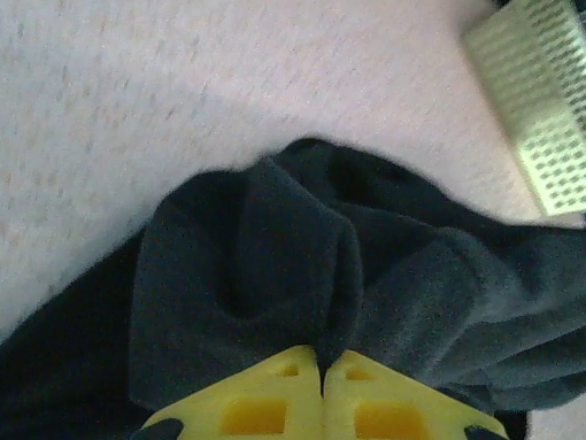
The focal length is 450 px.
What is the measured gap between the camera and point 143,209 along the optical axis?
0.798 ft

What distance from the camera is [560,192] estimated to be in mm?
557

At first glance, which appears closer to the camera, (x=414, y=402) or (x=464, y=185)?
(x=414, y=402)

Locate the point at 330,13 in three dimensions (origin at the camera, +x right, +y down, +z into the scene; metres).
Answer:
(0.033, -0.181, 0.385)

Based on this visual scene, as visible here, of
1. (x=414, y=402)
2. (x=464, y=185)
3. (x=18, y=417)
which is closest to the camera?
(x=414, y=402)

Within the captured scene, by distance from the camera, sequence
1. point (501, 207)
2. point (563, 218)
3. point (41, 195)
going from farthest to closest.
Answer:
point (563, 218), point (501, 207), point (41, 195)

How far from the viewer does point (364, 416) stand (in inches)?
2.77

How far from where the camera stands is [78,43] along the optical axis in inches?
9.48

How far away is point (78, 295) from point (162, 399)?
6.4 centimetres

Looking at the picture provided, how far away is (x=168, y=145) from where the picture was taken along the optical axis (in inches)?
10.27

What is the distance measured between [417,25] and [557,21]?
29.6 centimetres

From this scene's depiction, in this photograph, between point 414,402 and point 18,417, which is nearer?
point 414,402

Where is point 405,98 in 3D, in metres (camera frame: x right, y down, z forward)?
(0.110, -0.120, 0.431)

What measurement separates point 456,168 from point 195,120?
300 mm

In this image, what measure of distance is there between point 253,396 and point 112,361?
0.527 feet

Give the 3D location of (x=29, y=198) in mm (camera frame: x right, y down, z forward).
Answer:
(-121, -10, 211)

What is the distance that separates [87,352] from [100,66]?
14.9cm

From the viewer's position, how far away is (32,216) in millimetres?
210

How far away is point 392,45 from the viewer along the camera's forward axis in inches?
17.25

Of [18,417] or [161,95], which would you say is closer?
[18,417]

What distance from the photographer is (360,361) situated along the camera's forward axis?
0.083 metres

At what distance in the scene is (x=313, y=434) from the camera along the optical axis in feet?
0.204
